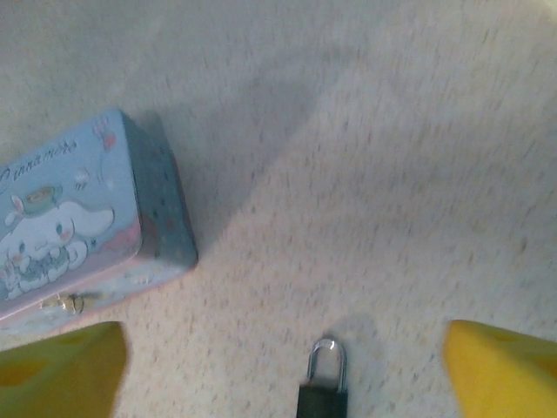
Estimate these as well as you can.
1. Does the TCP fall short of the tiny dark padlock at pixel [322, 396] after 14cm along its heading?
no
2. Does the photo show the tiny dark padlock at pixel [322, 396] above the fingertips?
No.
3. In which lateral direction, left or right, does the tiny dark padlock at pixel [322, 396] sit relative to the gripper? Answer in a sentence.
In the photo, the tiny dark padlock at pixel [322, 396] is found to the right of the gripper.
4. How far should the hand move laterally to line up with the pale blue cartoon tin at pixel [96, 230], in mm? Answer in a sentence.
The lateral move that lines the hand up with the pale blue cartoon tin at pixel [96, 230] is 126mm left.
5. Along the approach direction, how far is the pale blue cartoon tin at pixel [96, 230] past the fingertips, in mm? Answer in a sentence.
Along the gripper's pointing direction, the pale blue cartoon tin at pixel [96, 230] lies ahead of the fingertips by 132mm.
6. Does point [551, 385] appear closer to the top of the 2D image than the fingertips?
No.
